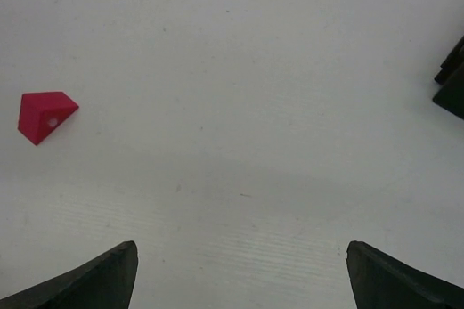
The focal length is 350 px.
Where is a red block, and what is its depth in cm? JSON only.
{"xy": [45, 110], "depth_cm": 32.1}
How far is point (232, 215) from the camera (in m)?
0.314
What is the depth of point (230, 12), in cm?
38.2
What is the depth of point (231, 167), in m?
0.327
